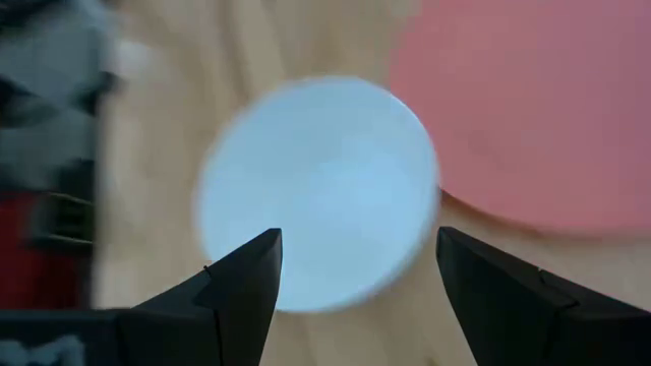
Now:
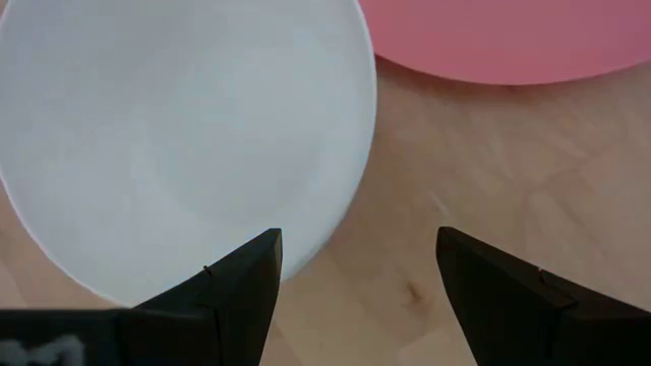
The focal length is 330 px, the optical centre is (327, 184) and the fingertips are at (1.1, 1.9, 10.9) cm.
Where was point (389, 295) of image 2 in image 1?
[411, 361]
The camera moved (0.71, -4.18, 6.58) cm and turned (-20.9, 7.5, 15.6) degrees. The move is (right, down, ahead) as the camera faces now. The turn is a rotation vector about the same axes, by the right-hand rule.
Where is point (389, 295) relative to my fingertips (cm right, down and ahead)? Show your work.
Same point in image 1: (411, 361)
Lens distortion: small
Without the rotation = (411, 361) rotated by (20.9, -7.5, -15.6) degrees = (384, 206)
Parallax in y = 206 - 295 = -89 px
Pixels from centre = 206 - 184 = 22 px
Depth = (focal length * move down - pixels from centre * move ahead) / parallax = (330 * (-4.18) - 22 * 6.58) / (-89) = (-1379.4 - 144.76) / (-89) = -1524.16 / (-89) = 17.1 cm
Right of the camera = (x - centre x) * depth / focal length = (389 - 327) * 17.1 / 330 = 3.2 cm
Down from the camera = (y - centre y) * depth / focal length = (295 - 184) * 17.1 / 330 = 5.8 cm
From the fingertips = (right, down, depth) - fingertips = (3.2, 5.8, 17.1) - (1.1, 1.9, 10.9) = (2.1, 3.9, 6.2) cm
If I closed now, would that point be between the fingertips? no
